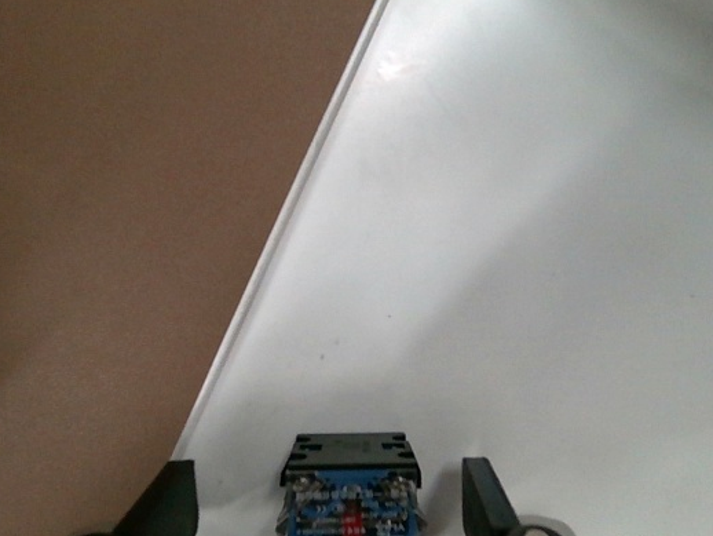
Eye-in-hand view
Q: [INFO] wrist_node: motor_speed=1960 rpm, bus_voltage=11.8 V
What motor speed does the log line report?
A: 1960 rpm
Q: Can you tell how far the spot at pixel (370, 81) is from the camera?
A: 7.1 inches
Q: Where along the depth axis is the spot at pixel (544, 86), counting from the camera?
A: 7.2 inches
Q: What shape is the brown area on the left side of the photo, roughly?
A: A four-sided shape with a slanted right side
Q: Check whether the distance from the camera to the spot @ (350, 506) exceeds 13 inches. (Y/N)
A: N
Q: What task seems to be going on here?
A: Unclear; no object is being handled
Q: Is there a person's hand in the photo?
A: No
Q: Determine the distance from the spot @ (350, 506) to the spot at pixel (538, 309).
A: 3.6 inches
